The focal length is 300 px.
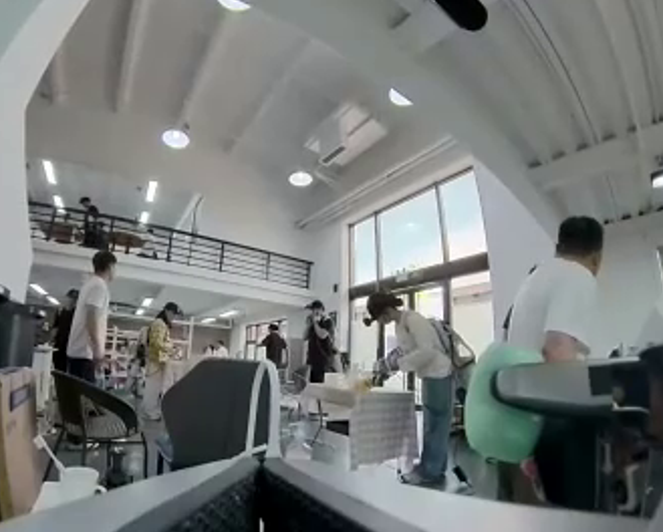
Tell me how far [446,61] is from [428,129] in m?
3.92

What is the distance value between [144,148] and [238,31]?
9.178ft

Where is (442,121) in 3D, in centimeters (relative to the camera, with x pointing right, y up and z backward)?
(67.8, 85.6, -181.7)

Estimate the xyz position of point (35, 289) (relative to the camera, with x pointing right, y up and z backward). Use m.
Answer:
(-5.380, -0.234, -3.959)

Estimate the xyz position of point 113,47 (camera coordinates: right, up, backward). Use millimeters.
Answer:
(-3172, 3726, -3670)

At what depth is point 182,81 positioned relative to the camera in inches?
184.60

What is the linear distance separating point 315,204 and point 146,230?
365.1 cm

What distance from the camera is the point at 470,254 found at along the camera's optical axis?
191.31 inches

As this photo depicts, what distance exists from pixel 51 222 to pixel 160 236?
2082mm

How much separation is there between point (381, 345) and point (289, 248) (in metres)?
2.89

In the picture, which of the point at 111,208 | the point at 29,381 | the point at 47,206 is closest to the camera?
the point at 29,381

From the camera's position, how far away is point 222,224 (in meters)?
6.03

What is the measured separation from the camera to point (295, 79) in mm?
4865

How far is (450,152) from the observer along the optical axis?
5218 millimetres

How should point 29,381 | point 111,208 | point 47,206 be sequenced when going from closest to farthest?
point 29,381 → point 47,206 → point 111,208

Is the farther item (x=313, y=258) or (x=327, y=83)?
(x=313, y=258)

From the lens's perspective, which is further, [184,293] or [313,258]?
[313,258]

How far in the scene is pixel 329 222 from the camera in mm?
6888

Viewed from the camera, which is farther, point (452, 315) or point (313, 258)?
point (313, 258)

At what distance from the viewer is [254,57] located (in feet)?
14.84

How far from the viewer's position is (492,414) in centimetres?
19.8

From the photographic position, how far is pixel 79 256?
158.07 inches

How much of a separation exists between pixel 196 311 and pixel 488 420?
256.12 inches
